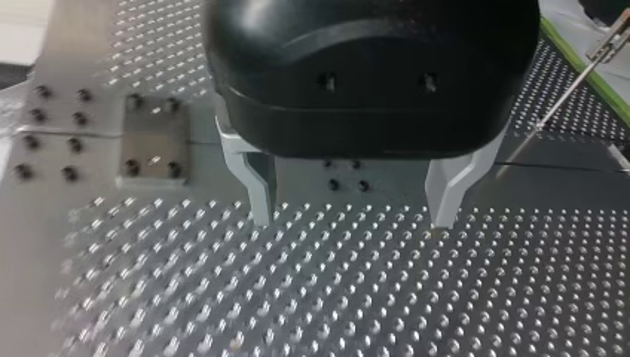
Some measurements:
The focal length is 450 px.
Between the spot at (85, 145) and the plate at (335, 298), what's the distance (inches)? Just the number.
9.0
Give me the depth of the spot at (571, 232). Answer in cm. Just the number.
47.7
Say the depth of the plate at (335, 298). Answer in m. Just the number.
0.335
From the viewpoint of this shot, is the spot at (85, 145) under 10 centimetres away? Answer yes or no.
no
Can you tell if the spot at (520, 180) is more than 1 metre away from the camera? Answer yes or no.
no
